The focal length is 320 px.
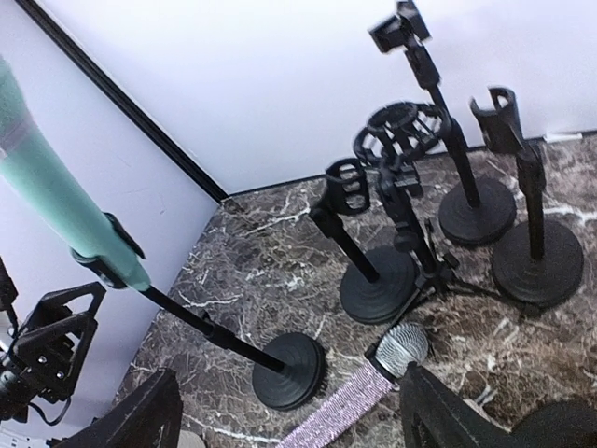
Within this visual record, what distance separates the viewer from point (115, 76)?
2.207 feet

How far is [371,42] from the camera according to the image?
404 mm

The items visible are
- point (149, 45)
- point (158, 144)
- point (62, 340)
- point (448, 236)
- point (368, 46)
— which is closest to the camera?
point (62, 340)

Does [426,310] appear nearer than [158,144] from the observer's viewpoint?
Yes

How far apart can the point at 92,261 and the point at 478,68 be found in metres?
0.50

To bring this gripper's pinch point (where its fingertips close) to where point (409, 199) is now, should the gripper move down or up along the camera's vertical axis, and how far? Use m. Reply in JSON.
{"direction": "up", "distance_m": 0.072}

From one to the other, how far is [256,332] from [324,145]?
0.38 m

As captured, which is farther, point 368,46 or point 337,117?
point 337,117

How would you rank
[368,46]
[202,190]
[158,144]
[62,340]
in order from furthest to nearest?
[202,190], [158,144], [368,46], [62,340]

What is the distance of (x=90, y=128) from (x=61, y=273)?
14.20 inches

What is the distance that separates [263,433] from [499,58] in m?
0.60

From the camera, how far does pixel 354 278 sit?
1.379 feet

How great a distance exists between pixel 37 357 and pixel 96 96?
72.1cm

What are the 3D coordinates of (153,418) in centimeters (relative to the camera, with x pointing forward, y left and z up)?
(7.8, 4.1, -5.8)

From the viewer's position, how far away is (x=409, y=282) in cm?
36.6

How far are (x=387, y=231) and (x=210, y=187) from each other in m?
0.60

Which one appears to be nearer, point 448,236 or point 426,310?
point 426,310

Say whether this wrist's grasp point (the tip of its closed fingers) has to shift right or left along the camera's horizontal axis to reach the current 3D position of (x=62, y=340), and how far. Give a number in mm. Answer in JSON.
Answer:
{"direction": "left", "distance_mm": 222}

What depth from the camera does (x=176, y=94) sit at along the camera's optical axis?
0.66 m

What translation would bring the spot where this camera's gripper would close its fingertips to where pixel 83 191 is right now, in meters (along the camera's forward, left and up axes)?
(0.074, 0.127, 0.072)

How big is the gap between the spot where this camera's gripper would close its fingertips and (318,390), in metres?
0.31

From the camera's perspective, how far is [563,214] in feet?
0.95

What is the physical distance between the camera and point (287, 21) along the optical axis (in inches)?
16.78

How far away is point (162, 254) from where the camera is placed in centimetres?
80.8

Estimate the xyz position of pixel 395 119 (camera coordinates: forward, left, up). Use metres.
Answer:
(0.266, -0.095, 0.095)

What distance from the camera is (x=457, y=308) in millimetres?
321

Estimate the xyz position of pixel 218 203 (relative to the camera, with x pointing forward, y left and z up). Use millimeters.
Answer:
(953, 216, 63)
